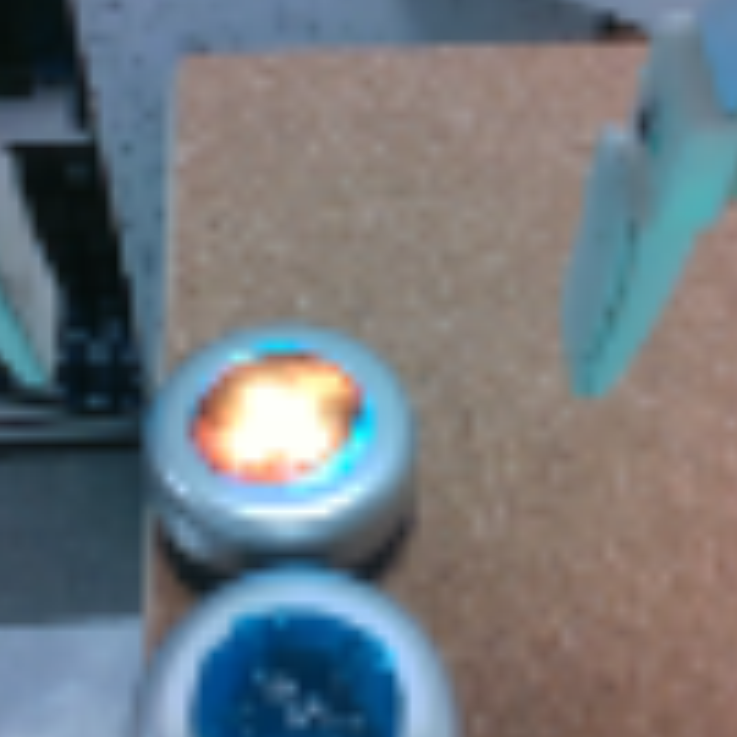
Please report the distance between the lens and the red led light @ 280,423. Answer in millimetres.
279 mm
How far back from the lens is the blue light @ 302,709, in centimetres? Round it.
23 cm
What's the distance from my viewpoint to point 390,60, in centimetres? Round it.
45 cm
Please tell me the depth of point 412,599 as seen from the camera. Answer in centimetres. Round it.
30 cm
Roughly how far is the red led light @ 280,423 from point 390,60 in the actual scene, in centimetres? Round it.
21 cm
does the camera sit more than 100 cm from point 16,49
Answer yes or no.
yes
